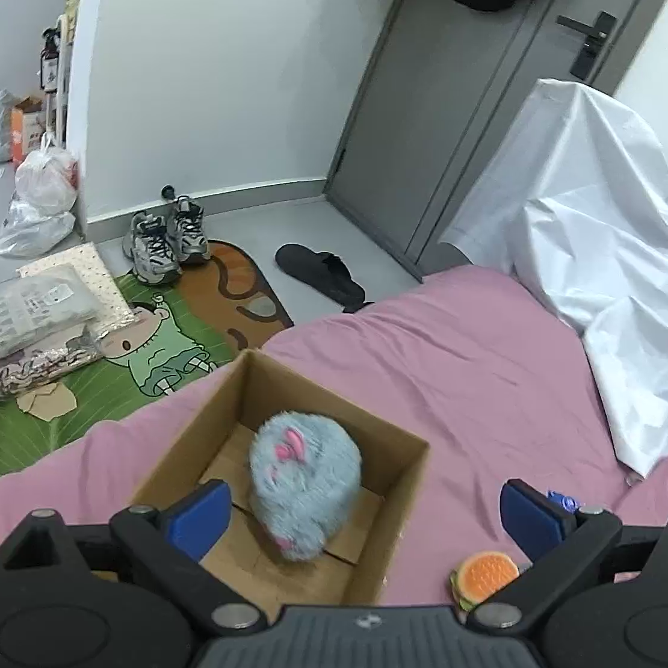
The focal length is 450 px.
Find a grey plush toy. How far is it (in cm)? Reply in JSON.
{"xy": [304, 460], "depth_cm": 29.5}
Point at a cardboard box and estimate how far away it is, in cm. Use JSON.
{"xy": [260, 387], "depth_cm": 33.1}
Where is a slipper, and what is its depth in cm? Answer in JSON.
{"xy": [320, 270], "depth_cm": 119.2}
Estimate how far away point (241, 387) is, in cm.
32.8
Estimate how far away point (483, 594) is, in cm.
31.3
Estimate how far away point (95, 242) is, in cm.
104.7
